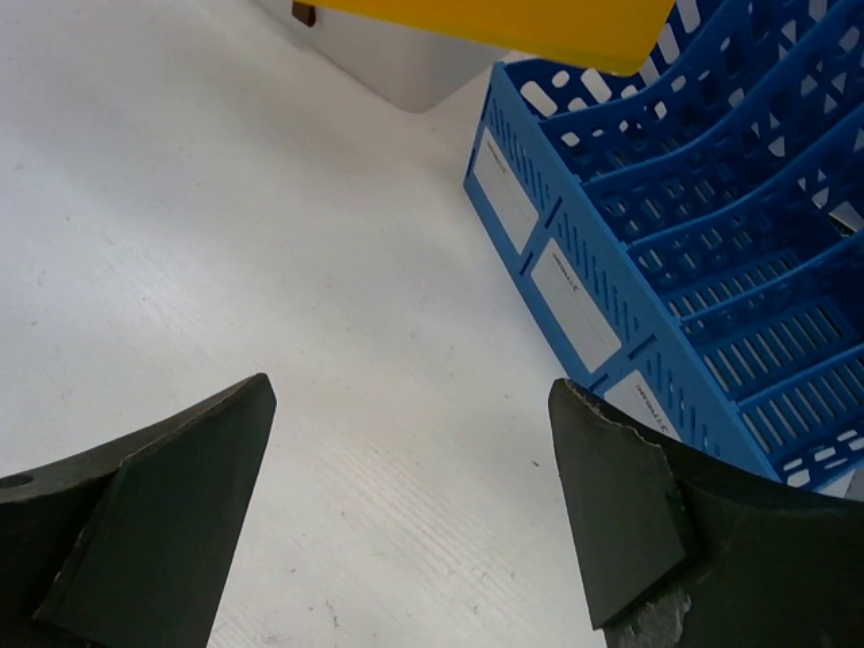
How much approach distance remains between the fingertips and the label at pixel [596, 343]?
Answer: Roughly 13.5 cm.
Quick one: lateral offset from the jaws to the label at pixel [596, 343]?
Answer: Estimate: 11.4 cm right.
